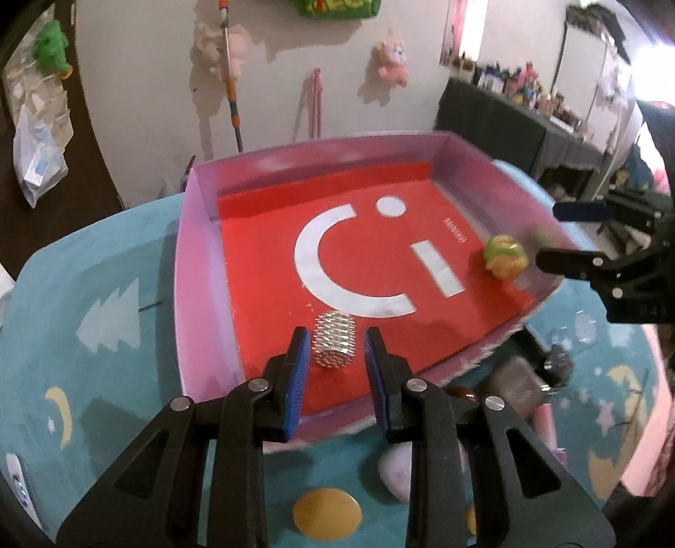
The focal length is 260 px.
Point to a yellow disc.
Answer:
(327, 513)

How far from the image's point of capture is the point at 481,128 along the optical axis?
3.331 feet

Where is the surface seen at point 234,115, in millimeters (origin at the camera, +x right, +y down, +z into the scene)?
(-387, -591, 823)

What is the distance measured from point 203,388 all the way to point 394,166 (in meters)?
0.280

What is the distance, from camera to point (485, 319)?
190 millimetres

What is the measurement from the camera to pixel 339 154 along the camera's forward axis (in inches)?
10.06

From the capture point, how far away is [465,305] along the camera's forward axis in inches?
7.87

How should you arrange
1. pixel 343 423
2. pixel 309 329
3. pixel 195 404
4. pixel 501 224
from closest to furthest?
pixel 195 404, pixel 343 423, pixel 309 329, pixel 501 224

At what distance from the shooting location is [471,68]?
960 mm

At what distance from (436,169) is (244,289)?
287 millimetres

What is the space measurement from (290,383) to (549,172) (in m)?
2.336

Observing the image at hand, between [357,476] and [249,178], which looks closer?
[357,476]

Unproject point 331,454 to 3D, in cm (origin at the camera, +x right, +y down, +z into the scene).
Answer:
(-0.2, 11.3, 13.1)

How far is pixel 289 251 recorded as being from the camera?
229 millimetres

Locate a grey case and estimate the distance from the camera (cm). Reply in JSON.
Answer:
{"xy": [516, 386], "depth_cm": 13.9}

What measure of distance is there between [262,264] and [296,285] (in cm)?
3.8

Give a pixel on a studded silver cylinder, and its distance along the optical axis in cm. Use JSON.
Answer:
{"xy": [334, 339], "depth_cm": 15.0}

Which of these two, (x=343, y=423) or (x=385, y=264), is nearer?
(x=343, y=423)

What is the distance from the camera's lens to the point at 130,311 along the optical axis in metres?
0.179

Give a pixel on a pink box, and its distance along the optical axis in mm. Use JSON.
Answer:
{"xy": [198, 270], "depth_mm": 164}

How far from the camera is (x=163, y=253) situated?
8.75 inches
